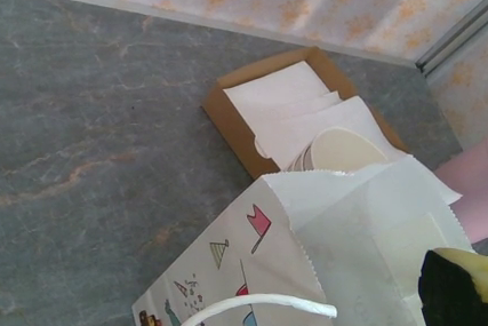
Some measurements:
| end effector approach offset of the paper bag seen at column 341, row 225 | 0.185 meters |
| the paper bag seen at column 341, row 225 left or right of hand | Right |
